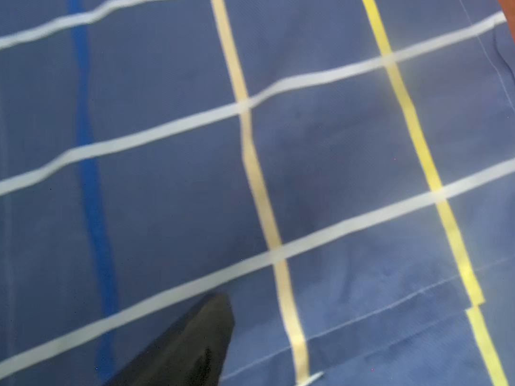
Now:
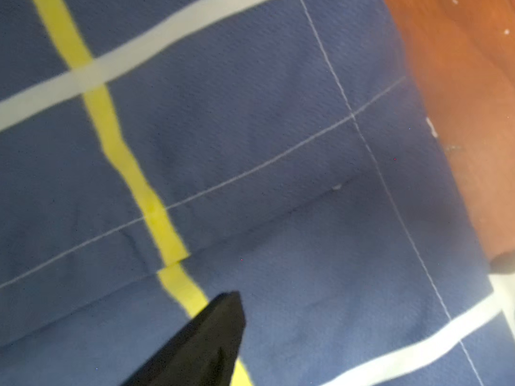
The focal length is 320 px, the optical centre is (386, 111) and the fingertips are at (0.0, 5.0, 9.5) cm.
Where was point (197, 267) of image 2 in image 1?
[488, 311]
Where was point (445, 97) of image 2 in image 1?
out of view
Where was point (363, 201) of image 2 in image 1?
out of view
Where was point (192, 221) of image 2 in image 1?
[488, 279]
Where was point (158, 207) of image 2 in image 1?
[468, 269]
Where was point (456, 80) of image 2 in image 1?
out of view
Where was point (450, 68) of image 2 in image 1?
out of view
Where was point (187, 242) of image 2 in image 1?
[484, 293]
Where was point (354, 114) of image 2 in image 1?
out of view
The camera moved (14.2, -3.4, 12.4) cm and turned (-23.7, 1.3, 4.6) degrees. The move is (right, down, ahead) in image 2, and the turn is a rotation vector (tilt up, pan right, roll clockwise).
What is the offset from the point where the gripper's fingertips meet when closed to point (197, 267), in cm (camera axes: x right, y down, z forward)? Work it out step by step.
Match in image 1: (488, 311)
Lens distortion: small
Corrected for the turn = (488, 311) rotated by (23.7, -1.3, -4.6) degrees = (475, 150)
Parallax in x = 475 - 197 = 278 px
Pixels from centre = 475 - 386 = 89 px
Depth = (focal length × move right - pixels from centre × move ahead) / parallax = (320 × 14.2 - 89 × 12.4) / 278 = (4544 - 1103.6) / 278 = 3440.4 / 278 = 12.4 cm
Right of the camera ≈ -7.3 cm
Down from the camera ≈ 5.7 cm
Offset = (right, down, depth) - fingertips = (-7.3, 5.7, 12.4) - (0.0, 5.0, 9.5) = (-7.3, 0.7, 2.9) cm
Between the fingers? no
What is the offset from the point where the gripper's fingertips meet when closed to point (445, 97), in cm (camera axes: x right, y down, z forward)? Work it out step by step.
Match in image 1: out of view, so can't triangulate
Depth ≈ 12.1 cm
Right of the camera = (x - centre x) × depth / focal length = (445 - 386) × 12.1 / 320 = 2.2 cm
Down from the camera = (y - centre y) × depth / focal length = (97 - 111) × 12.1 / 320 = -0.5 cm
Offset = (right, down, depth) - fingertips = (2.2, -0.5, 12.1) - (0.0, 5.0, 9.5) = (2.2, -5.5, 2.6) cm
Between the fingers? no
